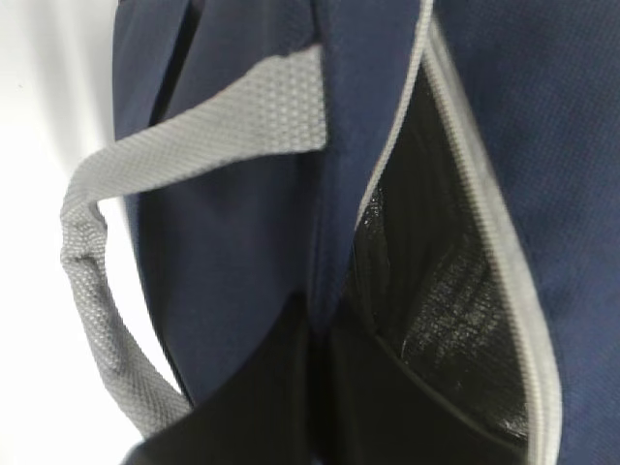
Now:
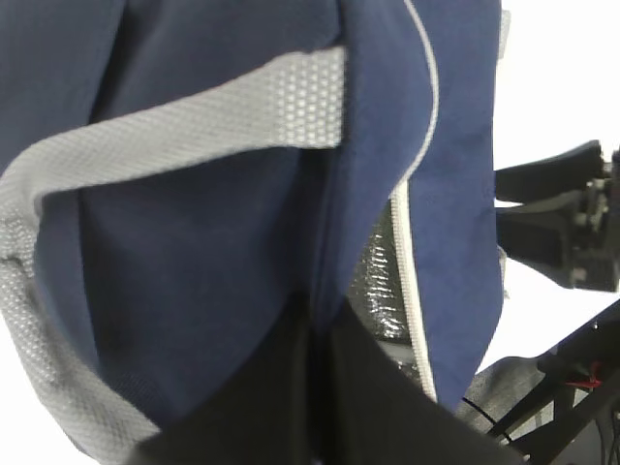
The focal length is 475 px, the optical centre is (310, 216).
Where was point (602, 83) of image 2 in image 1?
out of view
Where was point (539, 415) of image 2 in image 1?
out of view
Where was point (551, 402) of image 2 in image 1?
out of view
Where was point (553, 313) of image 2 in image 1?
out of view
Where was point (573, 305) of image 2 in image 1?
out of view
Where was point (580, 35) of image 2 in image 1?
out of view
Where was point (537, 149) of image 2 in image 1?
out of view
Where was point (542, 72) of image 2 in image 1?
out of view
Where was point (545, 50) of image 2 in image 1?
out of view
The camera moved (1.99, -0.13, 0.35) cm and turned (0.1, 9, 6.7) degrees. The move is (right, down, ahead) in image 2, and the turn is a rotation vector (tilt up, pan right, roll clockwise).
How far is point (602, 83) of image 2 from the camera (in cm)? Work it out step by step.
Match in image 1: out of view, so can't triangulate
Estimated depth ≈ 45.3 cm
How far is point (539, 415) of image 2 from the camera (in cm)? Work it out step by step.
Match in image 1: out of view, so can't triangulate
Estimated depth ≈ 147.4 cm
